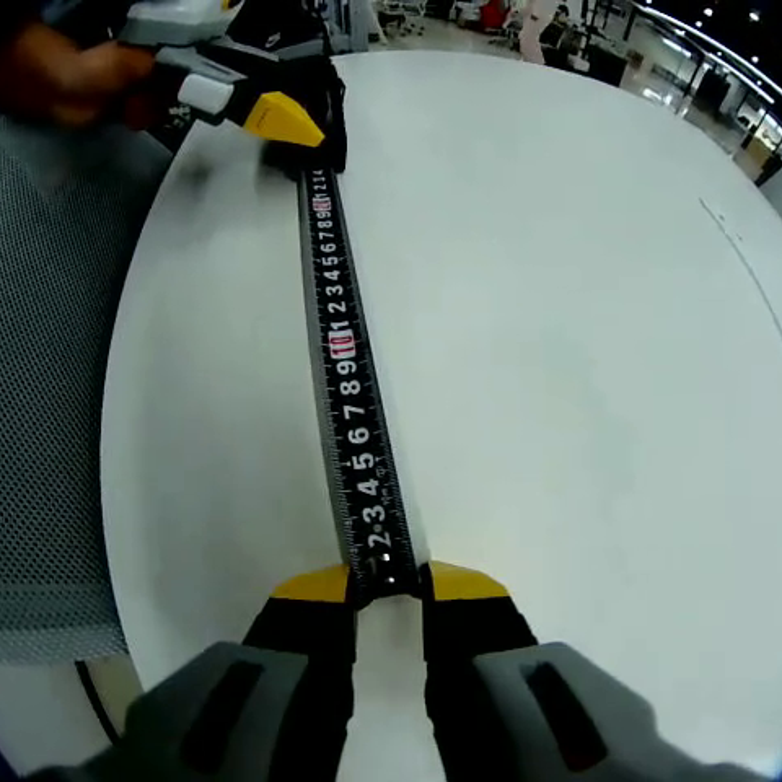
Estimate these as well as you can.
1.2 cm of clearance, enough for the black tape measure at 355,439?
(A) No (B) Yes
A
